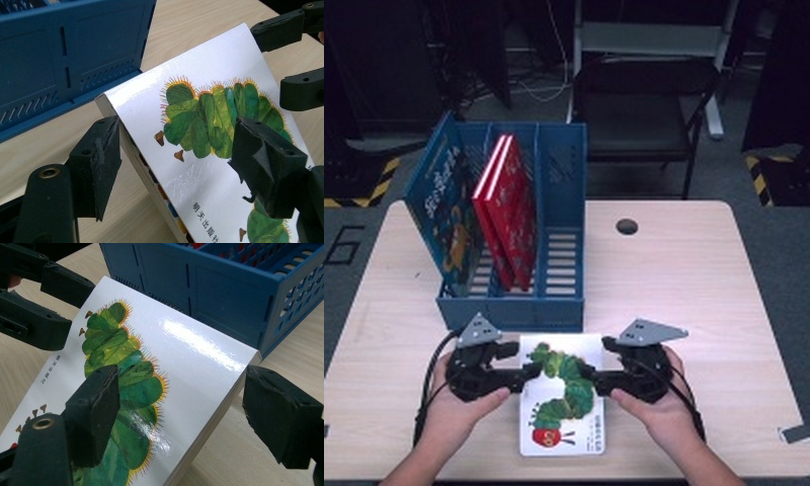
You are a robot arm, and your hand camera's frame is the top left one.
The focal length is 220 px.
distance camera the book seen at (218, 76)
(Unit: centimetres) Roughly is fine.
14 centimetres.
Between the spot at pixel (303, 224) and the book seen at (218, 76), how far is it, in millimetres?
92 millimetres.
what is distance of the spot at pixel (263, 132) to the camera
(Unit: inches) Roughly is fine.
3 inches.
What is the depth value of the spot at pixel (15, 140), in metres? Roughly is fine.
0.17 metres.
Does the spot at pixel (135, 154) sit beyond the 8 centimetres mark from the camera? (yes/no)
Yes.
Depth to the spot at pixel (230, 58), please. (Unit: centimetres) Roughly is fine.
15 centimetres.
